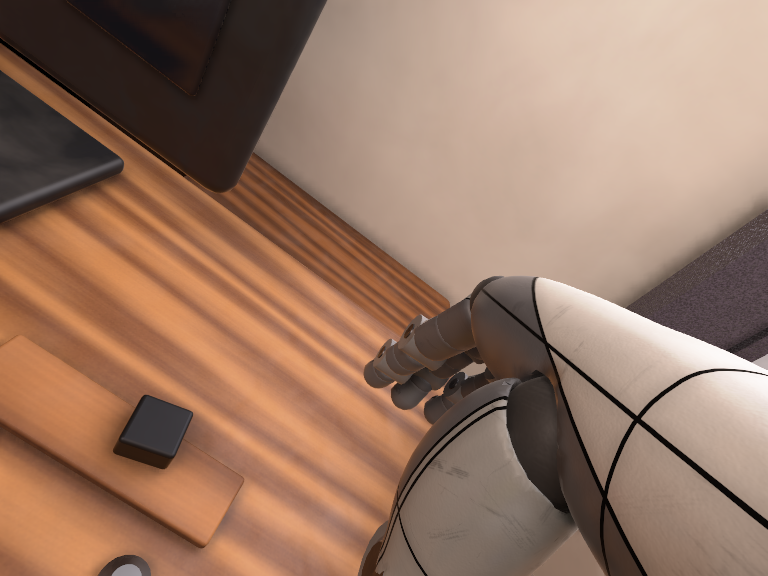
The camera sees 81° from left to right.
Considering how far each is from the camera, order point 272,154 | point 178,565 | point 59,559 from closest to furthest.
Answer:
point 59,559 → point 178,565 → point 272,154

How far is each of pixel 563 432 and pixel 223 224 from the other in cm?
47.0

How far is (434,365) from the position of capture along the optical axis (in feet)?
0.59

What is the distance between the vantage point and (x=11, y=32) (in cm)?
28.5

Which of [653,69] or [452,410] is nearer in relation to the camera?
[452,410]

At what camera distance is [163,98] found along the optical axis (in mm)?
282

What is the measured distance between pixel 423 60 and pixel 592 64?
1.073 feet

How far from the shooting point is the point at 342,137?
3.466 feet

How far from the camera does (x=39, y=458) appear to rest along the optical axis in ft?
0.88

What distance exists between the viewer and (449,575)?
85 millimetres

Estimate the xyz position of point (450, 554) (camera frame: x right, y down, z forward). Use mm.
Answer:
(12, 50, 84)

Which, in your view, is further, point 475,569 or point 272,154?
point 272,154

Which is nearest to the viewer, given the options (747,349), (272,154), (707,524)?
(707,524)

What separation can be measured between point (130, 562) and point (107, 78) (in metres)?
0.29

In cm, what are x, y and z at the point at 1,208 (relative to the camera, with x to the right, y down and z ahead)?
(-28.5, -5.9, 33.5)

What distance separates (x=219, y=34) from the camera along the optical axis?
253 millimetres

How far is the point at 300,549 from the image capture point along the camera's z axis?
1.048 feet

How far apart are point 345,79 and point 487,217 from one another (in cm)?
44.7

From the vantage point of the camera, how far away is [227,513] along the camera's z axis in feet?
1.01

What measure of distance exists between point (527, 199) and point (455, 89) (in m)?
0.29

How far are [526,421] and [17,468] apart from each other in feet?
1.01

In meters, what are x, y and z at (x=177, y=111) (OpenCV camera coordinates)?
(-0.131, -0.112, 0.284)
